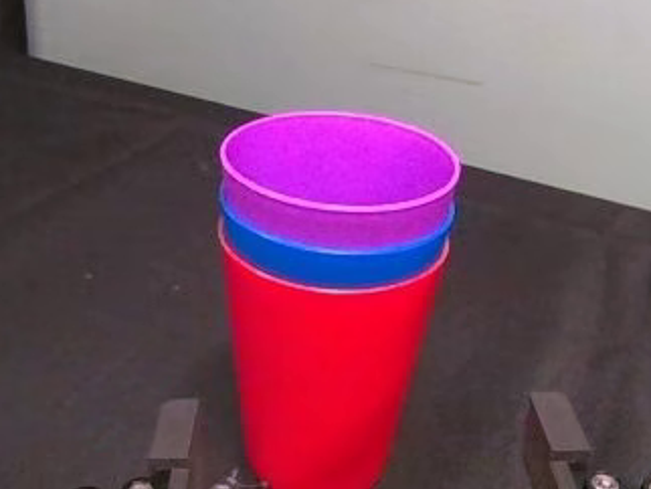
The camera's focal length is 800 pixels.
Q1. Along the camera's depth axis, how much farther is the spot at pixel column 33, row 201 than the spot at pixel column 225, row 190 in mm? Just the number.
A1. 194

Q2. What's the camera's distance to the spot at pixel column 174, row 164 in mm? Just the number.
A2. 444

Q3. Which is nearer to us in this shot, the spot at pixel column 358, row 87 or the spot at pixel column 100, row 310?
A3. spot at pixel column 100, row 310

